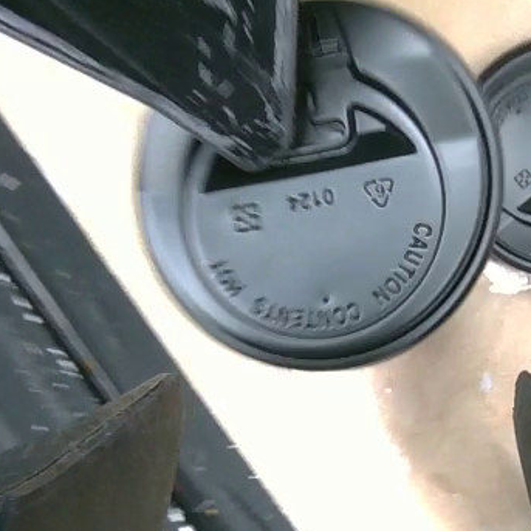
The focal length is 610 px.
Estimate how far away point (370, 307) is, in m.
0.139
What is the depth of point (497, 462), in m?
0.267
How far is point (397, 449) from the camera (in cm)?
27.0
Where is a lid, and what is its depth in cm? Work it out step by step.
Position in the image: (325, 259)
Endpoints: (183, 304), (476, 87)
Apparent size = sqrt((476 - 183)^2 + (304 - 87)^2) = 365 px
Actual size ≈ 8.3 cm
Depth = focal length * actual size / apparent size = 610 * 8.3 / 365 = 13.9 cm
